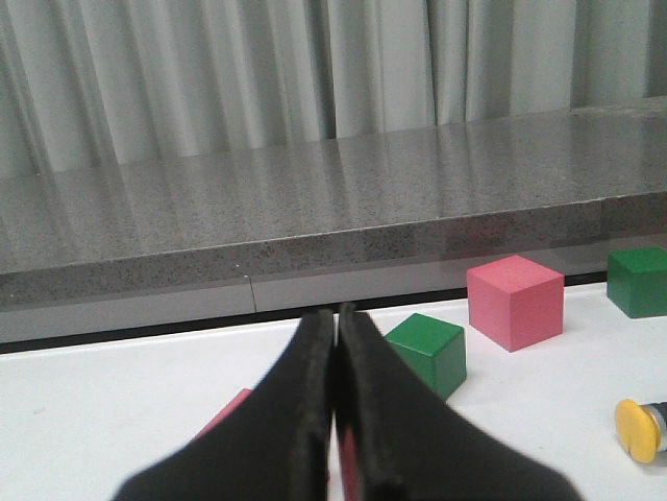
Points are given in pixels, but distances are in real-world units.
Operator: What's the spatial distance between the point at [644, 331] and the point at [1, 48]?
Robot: Roughly 1267 mm.
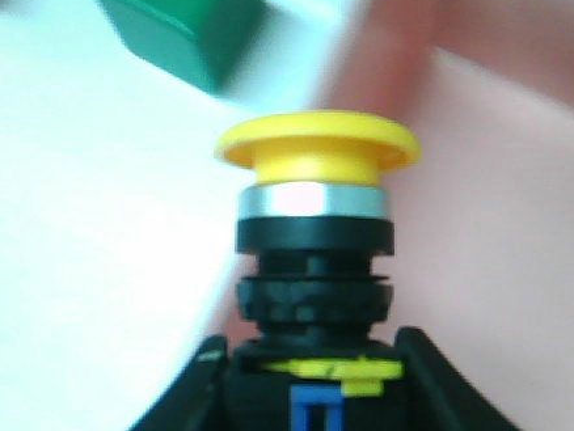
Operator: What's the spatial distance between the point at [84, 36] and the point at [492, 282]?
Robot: Roughly 221 mm.
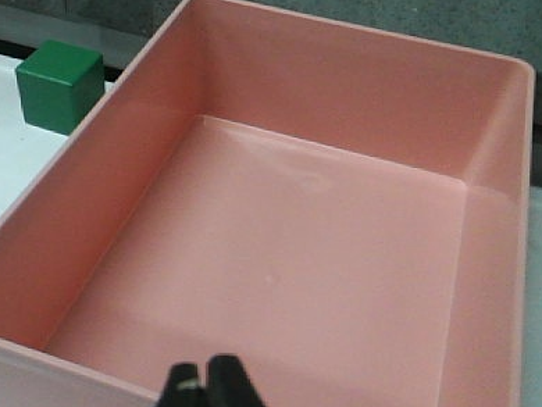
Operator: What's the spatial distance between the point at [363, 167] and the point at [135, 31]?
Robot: Roughly 207 mm.
